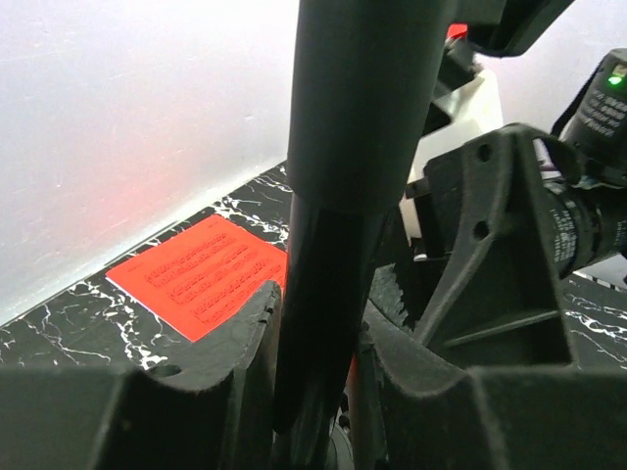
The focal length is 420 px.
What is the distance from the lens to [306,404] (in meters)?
0.110

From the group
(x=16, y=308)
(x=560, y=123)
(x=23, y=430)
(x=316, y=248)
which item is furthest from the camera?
(x=16, y=308)

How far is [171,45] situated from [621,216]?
0.569m

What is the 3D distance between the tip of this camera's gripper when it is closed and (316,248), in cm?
6.3

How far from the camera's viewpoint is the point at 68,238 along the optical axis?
55.2 cm

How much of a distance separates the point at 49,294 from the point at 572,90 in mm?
815

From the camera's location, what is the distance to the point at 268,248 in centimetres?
67.5

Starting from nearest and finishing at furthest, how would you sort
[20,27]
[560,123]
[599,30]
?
[560,123]
[20,27]
[599,30]

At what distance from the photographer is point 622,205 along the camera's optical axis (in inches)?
8.88

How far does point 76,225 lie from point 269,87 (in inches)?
17.12

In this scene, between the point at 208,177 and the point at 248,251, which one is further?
the point at 208,177

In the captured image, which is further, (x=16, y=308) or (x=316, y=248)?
(x=16, y=308)

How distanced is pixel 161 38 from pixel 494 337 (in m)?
0.572

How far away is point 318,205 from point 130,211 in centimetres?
60.9

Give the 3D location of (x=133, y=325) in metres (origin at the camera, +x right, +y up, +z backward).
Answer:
(-0.222, -0.112, -0.522)

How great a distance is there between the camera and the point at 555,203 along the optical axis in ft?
0.667

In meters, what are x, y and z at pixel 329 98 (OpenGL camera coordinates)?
(0.003, 0.023, -0.072)

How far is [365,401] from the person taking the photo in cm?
7.9

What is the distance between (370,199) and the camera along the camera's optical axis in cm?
8.1

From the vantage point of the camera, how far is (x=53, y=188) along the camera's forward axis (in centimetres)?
51.4

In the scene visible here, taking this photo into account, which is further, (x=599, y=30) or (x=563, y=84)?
(x=563, y=84)

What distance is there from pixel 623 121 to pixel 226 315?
46.7 centimetres

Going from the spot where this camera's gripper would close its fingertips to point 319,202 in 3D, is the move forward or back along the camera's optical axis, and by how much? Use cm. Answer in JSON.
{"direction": "back", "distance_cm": 6.7}

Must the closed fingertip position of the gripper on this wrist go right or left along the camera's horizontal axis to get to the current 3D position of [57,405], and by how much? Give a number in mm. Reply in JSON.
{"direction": "left", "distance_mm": 19}

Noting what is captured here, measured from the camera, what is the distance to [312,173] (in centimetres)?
8.0

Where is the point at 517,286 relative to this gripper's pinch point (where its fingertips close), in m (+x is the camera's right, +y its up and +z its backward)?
(0.084, -0.002, -0.022)

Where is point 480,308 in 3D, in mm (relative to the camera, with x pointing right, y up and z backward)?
(66, -29, -166)
